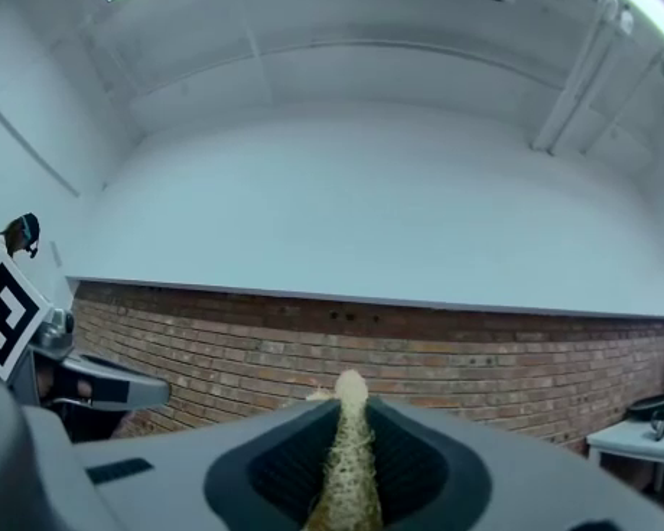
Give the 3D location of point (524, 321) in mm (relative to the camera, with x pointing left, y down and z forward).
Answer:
(-964, 258, 832)

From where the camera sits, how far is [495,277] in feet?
2.694

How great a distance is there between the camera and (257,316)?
3.301 ft

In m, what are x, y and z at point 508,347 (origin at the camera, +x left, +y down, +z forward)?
(-0.831, 0.369, 0.791)

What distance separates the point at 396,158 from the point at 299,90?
1094 mm

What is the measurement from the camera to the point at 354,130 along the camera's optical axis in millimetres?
1391

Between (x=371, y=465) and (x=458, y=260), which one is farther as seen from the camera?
(x=458, y=260)

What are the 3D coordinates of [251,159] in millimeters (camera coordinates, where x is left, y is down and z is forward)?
(527, -696, 1356)

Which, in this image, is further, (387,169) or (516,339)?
(387,169)

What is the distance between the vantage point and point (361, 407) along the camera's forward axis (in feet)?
0.326

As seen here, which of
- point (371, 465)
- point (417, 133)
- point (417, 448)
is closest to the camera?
point (417, 448)

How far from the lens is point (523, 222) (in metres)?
0.941

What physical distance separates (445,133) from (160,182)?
2097 millimetres

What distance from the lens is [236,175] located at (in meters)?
1.302

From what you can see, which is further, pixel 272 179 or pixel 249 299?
pixel 272 179

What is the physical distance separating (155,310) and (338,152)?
56.55 inches

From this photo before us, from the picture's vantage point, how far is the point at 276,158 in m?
1.327

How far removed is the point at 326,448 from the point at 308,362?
869 mm

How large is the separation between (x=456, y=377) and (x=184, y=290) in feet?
4.793

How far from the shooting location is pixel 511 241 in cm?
89.7

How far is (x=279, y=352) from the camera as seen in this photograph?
3.001ft

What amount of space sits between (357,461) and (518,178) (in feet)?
5.615

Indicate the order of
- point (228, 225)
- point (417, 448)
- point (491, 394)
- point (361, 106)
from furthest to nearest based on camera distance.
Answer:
point (361, 106)
point (228, 225)
point (491, 394)
point (417, 448)
